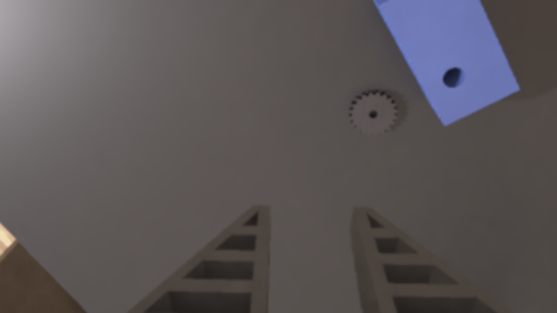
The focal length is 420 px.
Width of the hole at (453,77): 0.6 inches
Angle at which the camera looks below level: 60 degrees
